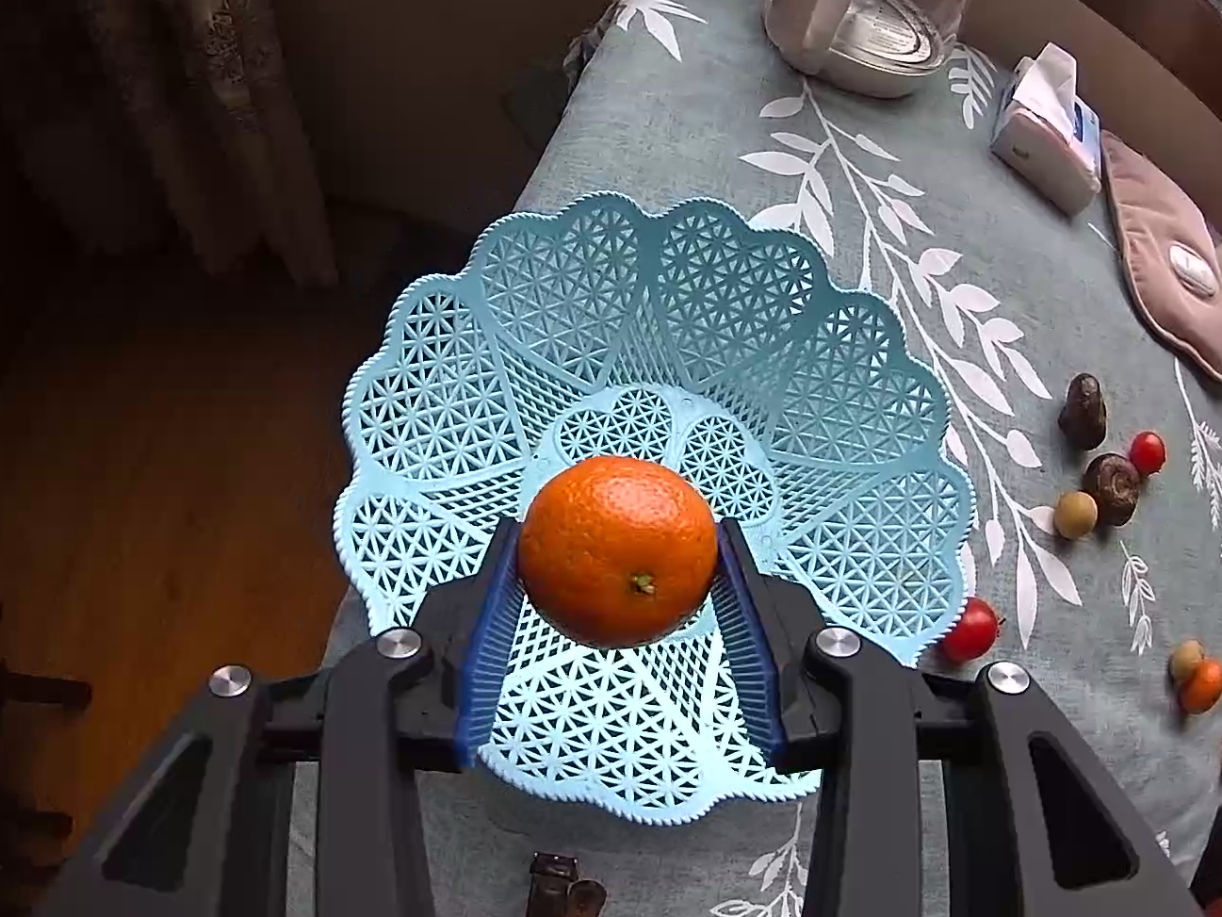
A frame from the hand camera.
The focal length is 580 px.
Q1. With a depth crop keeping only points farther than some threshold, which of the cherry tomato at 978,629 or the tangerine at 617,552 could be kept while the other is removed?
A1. the cherry tomato

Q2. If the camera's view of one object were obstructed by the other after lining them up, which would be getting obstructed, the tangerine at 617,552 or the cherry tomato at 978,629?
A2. the cherry tomato

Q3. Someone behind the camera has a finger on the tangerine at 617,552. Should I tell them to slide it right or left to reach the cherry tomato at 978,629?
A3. right

